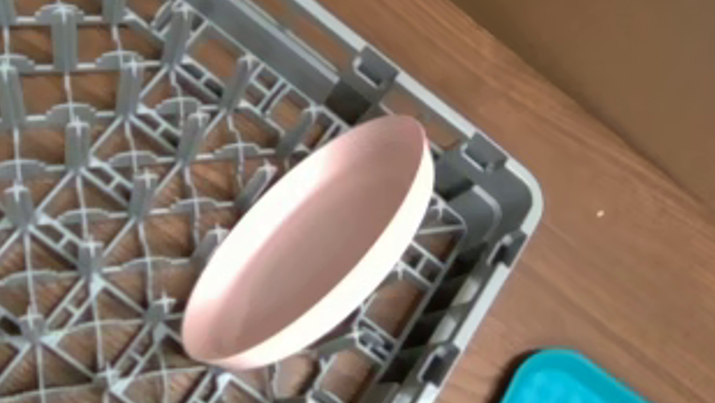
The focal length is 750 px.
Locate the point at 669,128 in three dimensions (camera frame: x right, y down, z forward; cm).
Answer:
(26.9, -6.2, 66.5)

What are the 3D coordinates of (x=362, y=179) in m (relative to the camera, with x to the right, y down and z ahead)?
(0.002, -0.013, 0.459)

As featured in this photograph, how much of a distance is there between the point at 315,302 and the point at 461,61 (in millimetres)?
369

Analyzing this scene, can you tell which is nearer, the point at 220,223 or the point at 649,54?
the point at 220,223

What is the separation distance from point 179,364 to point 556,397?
0.298 meters

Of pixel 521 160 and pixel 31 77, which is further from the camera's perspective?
pixel 521 160

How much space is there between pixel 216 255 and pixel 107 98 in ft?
0.482

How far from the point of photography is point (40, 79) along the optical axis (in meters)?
0.523

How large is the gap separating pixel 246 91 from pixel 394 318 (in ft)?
0.672

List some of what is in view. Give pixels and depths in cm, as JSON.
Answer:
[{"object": "rack", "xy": [491, 198], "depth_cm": 54.8}]

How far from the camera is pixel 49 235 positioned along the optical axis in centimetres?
49.2

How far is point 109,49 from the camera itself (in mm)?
547

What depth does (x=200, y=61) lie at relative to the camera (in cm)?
56.3

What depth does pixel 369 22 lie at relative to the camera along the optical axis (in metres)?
0.643

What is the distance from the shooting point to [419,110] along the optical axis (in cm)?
52.3

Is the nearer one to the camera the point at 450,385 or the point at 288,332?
the point at 288,332

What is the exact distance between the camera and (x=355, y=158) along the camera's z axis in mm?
481

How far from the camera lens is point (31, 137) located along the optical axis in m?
0.508
